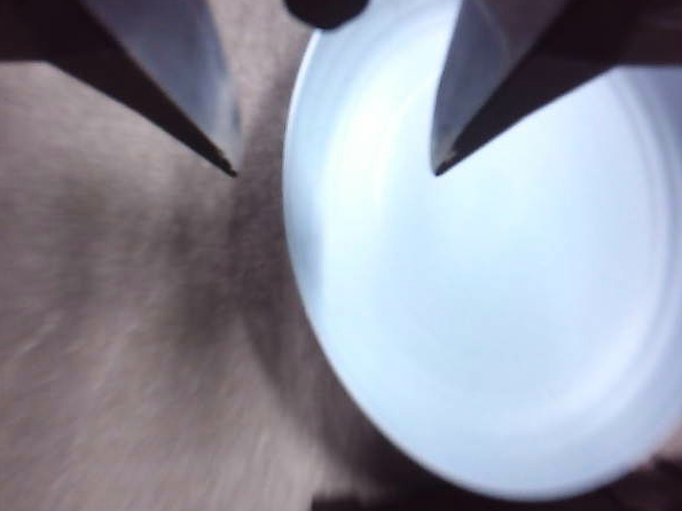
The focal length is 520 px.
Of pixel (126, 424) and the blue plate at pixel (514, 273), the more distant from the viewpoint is the blue plate at pixel (514, 273).
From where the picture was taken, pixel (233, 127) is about 12.2 centimeters away.
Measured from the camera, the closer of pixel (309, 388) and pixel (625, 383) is pixel (309, 388).
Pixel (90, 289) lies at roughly 15.4 centimeters from the camera.
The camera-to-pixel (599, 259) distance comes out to 23.5 centimeters.
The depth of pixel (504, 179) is 21.5 centimeters.
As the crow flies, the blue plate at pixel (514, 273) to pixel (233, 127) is 14.0 centimeters.
